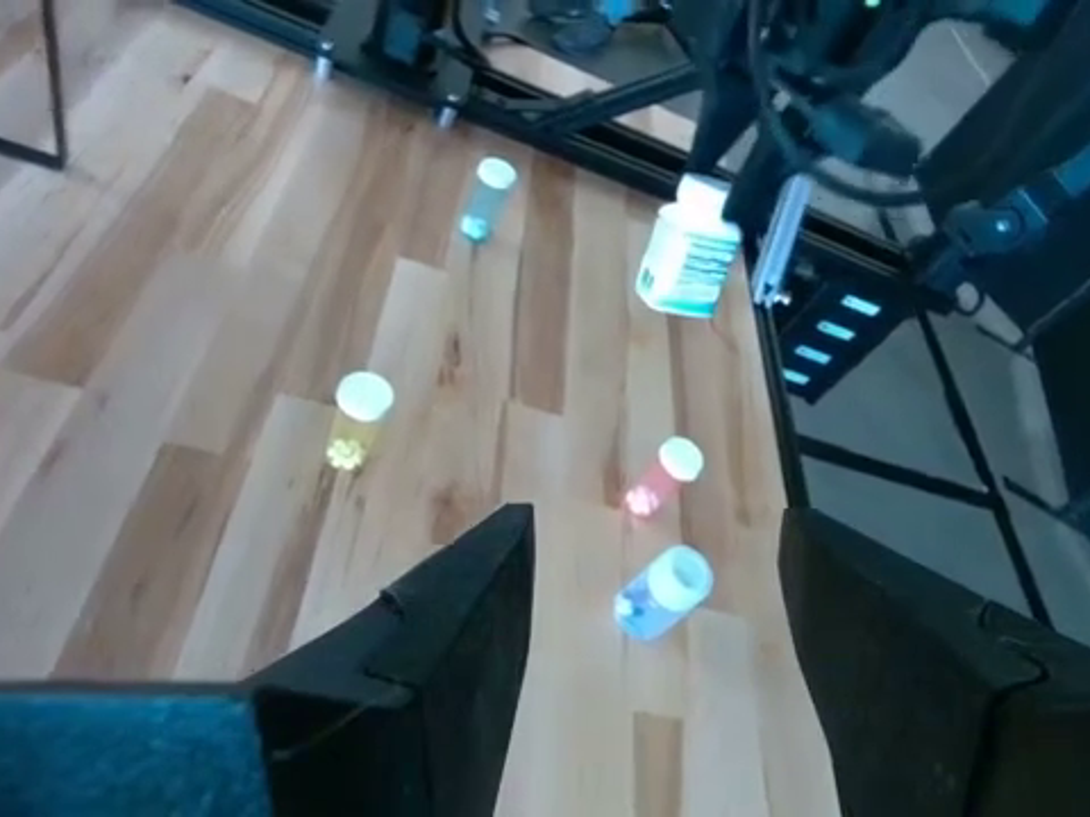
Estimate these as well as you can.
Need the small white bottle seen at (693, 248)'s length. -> Lengthwise, the small white bottle seen at (693, 248) comes in at around 8.6 centimeters.
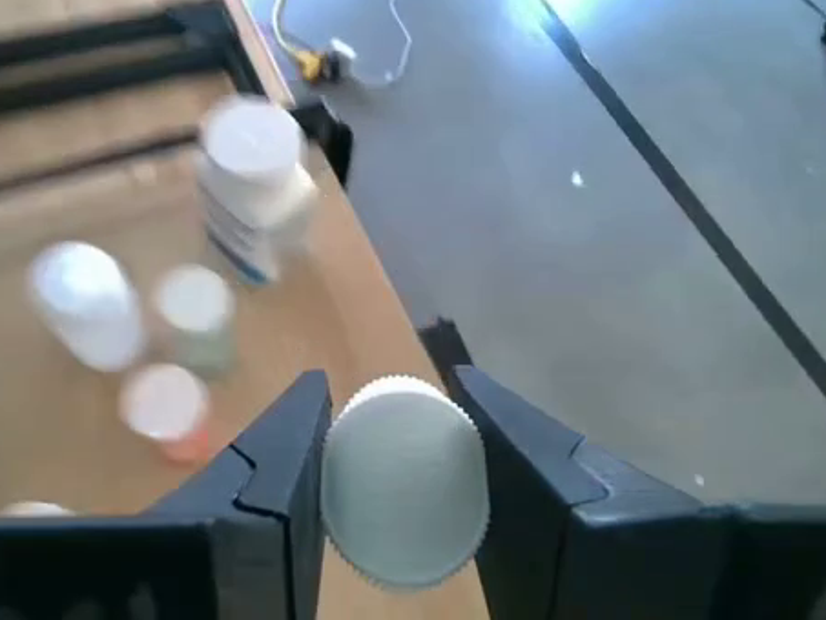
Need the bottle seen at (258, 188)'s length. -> Lengthwise, the bottle seen at (258, 188) comes in at around 8.4 centimeters.
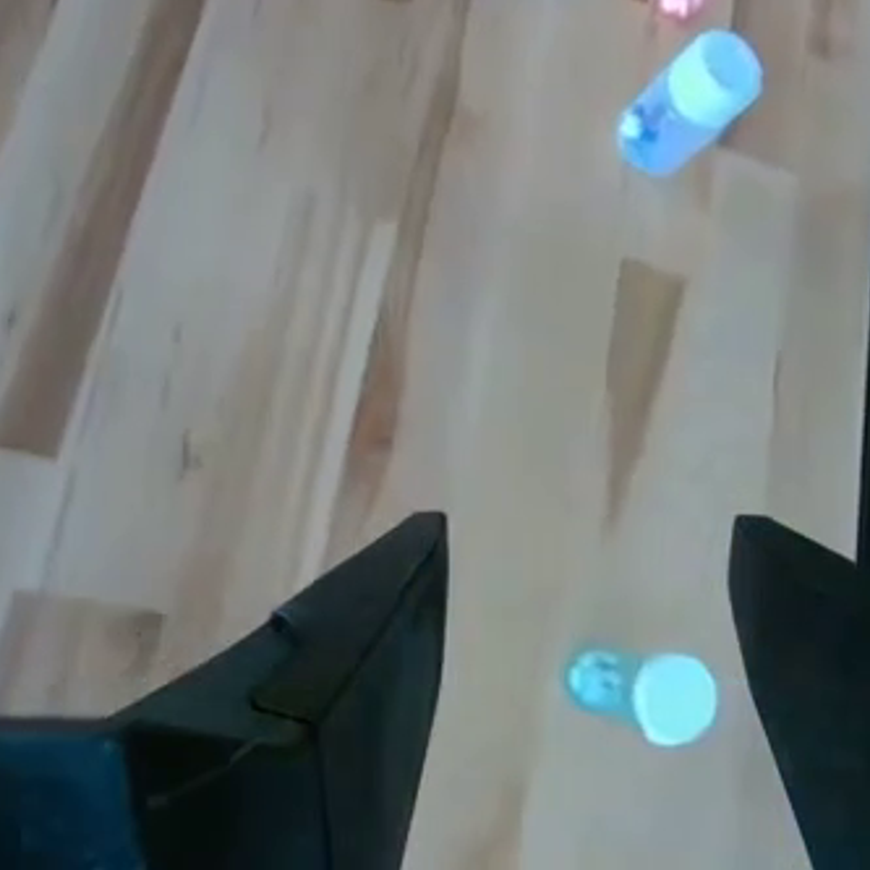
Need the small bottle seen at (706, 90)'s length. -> Lengthwise, the small bottle seen at (706, 90) comes in at around 6.8 centimeters.
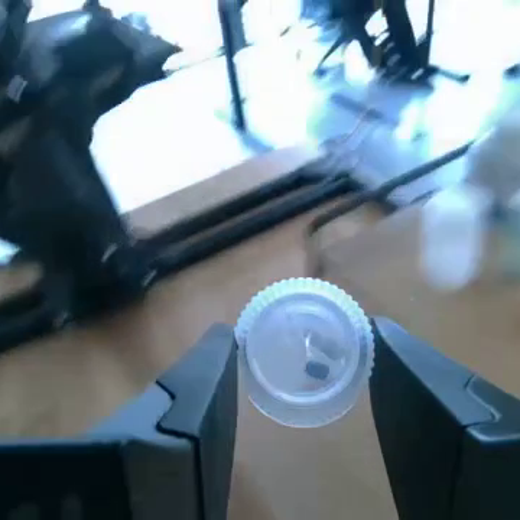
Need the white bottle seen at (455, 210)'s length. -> Lengthwise, the white bottle seen at (455, 210) comes in at around 6.8 centimeters.
